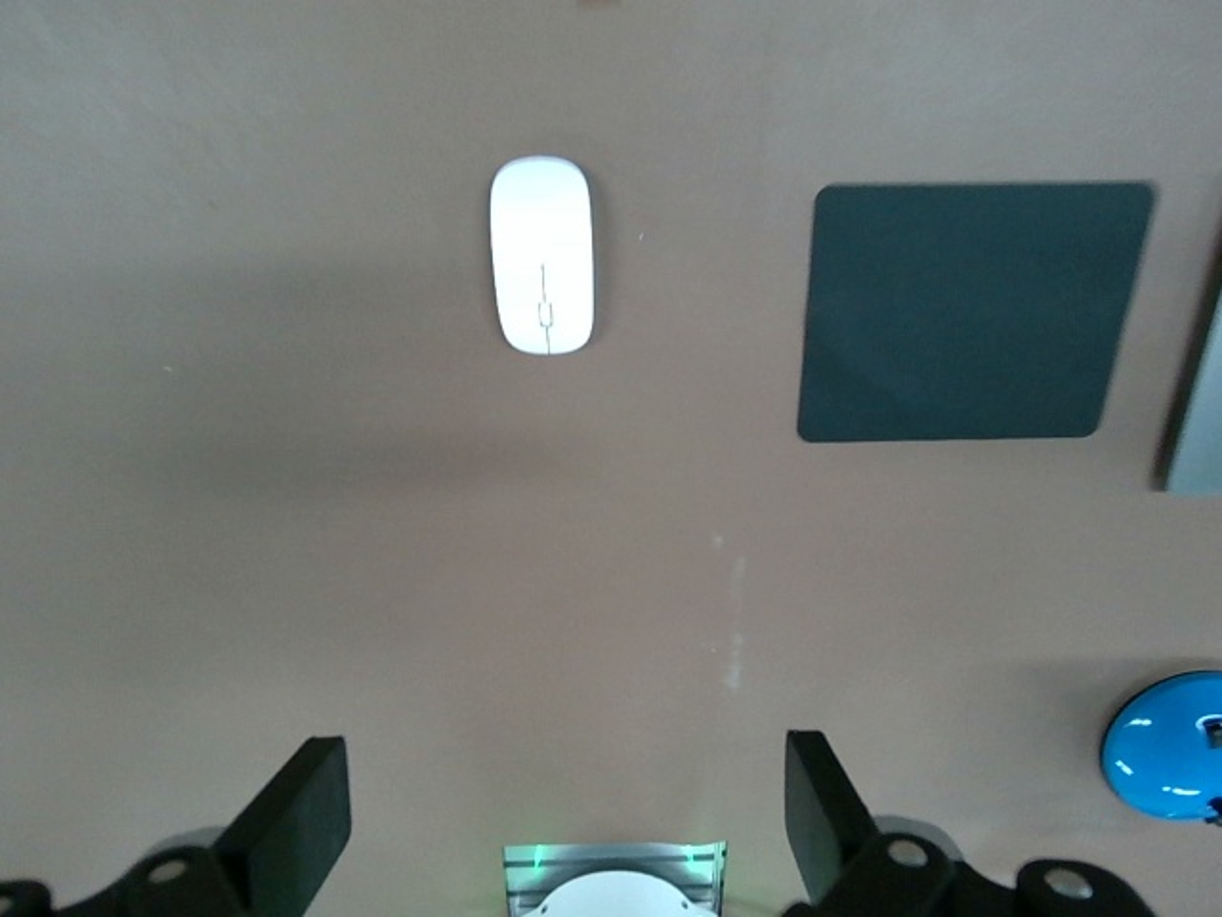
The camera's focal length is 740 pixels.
- The white mouse — how wide is it in reality?
- 0.058 m
- Compute the real length of the white mouse.
- 0.113 m
- Quick one: depth of the white mouse?
- 0.419 m
